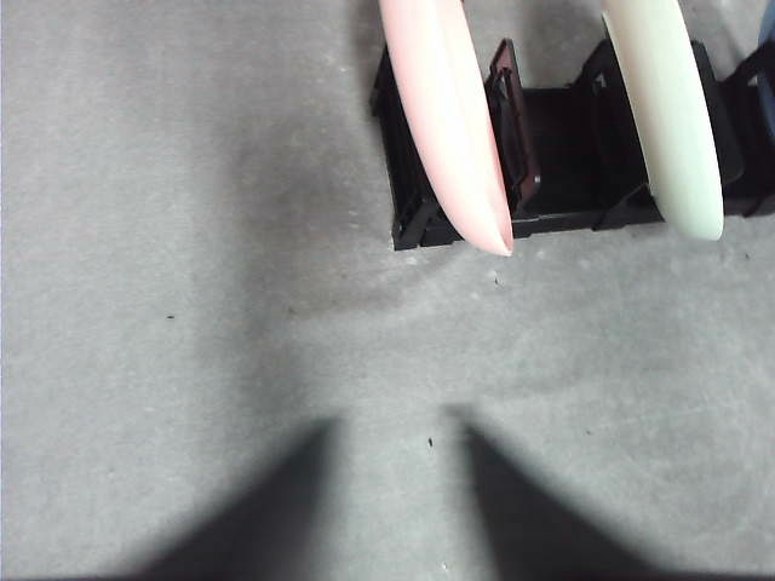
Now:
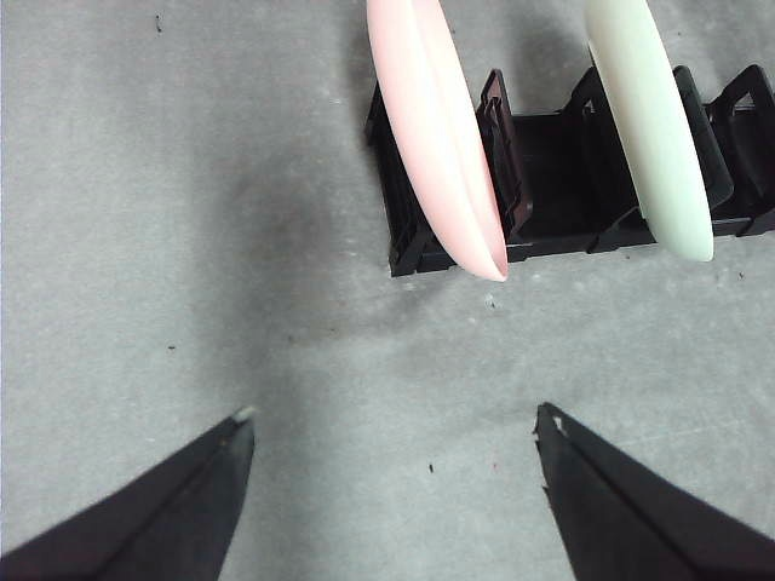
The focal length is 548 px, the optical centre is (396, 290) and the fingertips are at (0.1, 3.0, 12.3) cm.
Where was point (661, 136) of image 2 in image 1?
[676, 110]
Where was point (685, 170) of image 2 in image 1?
[699, 146]
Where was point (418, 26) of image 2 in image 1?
out of view
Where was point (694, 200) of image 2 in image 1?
[706, 177]
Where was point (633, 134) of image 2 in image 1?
[647, 109]
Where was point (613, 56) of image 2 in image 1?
[630, 28]
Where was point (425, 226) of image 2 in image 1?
[431, 200]
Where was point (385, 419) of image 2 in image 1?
[385, 393]
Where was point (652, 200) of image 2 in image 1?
[662, 179]
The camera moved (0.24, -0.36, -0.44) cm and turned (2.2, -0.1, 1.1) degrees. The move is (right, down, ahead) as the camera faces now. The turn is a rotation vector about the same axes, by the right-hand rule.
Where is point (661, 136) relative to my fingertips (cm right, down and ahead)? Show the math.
Same point in image 1: (676, 110)
Lens distortion: small, but the point shifts too little to triangulate reliably
Depth by eye ≈ 28.4 cm
Right of the camera = (x - centre x) × depth / focal length = (661 - 396) × 28.4 / 548 = 13.7 cm
Down from the camera = (y - centre y) × depth / focal length = (136 - 290) × 28.4 / 548 = -8.0 cm
From the fingertips = (right, down, depth) - fingertips = (13.7, -8.0, 28.4) - (0.1, 3.0, 12.3) = (13.6, -11.0, 16.1) cm
Would the fingertips close on that exact spot? no
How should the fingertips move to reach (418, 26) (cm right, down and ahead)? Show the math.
Same point in image 1: out of view, so can't triangulate
Depth by eye ≈ 24.6 cm
Right of the camera = (x - centre x) × depth / focal length = (418 - 396) × 24.6 / 548 = 1.0 cm
Down from the camera = (y - centre y) × depth / focal length = (26 - 290) × 24.6 / 548 = -11.9 cm
From the fingertips = (right, down, depth) - fingertips = (1.0, -11.9, 24.6) - (0.1, 3.0, 12.3) = (0.9, -14.9, 12.3) cm
Would the fingertips close on that exact spot? no
